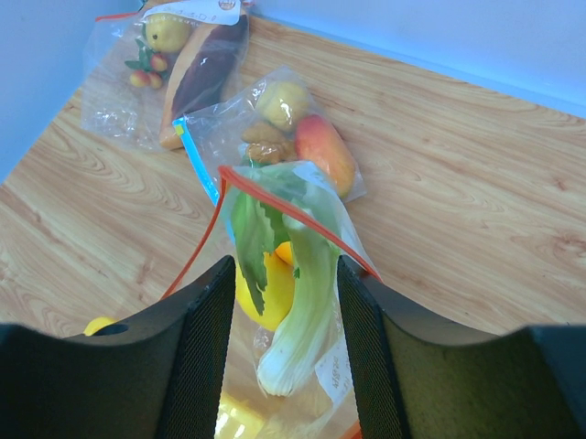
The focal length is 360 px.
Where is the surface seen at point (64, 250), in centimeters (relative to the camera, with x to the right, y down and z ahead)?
(-31.8, 4.6, 49.7)

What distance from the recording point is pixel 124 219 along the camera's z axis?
492 millimetres

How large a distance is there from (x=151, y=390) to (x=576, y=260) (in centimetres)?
43.6

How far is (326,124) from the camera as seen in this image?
41.3 cm

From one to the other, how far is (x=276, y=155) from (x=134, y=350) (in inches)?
14.54

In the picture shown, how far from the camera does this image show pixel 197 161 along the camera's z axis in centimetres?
44.7

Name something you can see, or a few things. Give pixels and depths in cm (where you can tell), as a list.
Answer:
- blue-strip bag (274, 119): 42.6 cm
- eggplant (200, 68): 49.1 cm
- zip-top bag (293, 209)
- celery-like stalk (307, 311)

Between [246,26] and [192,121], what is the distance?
0.633 feet

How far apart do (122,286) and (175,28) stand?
1.220 ft

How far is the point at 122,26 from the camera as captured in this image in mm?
557

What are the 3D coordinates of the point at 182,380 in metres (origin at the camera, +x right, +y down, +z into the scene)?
(-0.022, 0.034, 0.073)

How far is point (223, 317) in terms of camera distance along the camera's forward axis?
12.1cm

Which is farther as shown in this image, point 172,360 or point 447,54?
point 447,54

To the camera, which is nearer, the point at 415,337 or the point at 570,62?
the point at 415,337

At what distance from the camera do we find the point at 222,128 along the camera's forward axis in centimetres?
45.7

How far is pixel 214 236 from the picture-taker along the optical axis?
1.490 ft

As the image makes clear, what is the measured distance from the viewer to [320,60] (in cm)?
50.9

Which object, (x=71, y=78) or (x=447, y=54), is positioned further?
(x=71, y=78)
